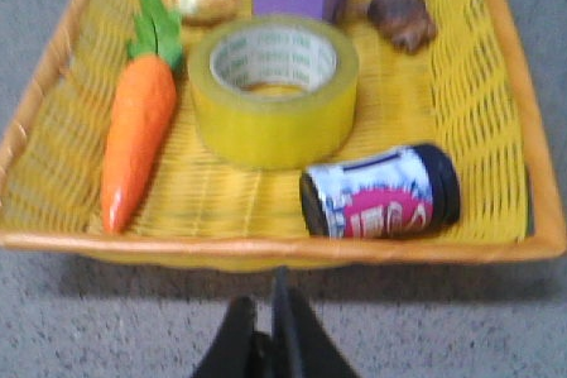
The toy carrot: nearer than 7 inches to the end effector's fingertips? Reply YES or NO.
NO
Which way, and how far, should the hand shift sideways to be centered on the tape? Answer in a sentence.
The lateral move that lines the hand up with the tape is 1.0 inches right.
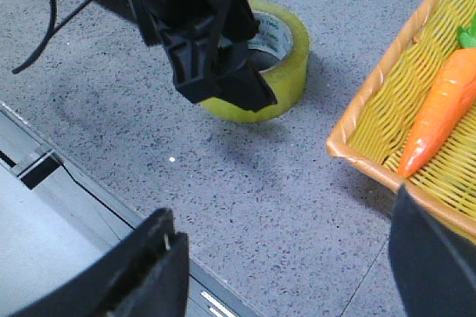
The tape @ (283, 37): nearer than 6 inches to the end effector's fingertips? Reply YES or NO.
NO
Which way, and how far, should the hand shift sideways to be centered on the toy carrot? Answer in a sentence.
The lateral move that lines the hand up with the toy carrot is 5.8 inches right.
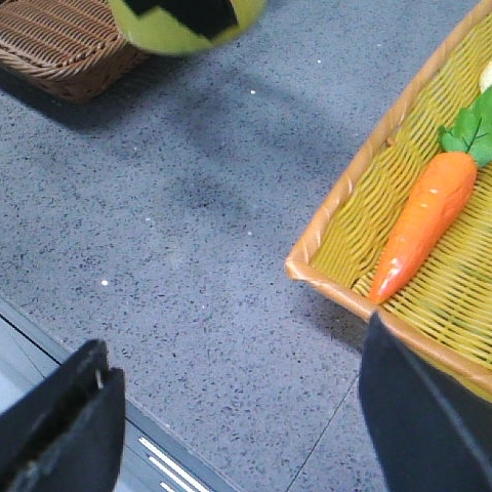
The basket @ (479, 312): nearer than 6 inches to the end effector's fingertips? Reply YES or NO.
NO
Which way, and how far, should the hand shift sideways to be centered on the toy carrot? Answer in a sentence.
The lateral move that lines the hand up with the toy carrot is 5.8 inches right.
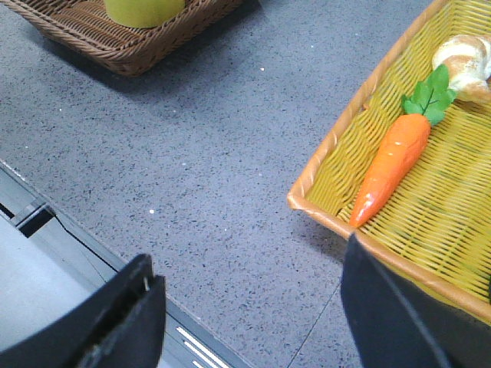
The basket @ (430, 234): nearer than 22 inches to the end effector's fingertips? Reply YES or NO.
YES
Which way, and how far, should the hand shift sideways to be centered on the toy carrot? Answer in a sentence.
The lateral move that lines the hand up with the toy carrot is 5.8 inches right.
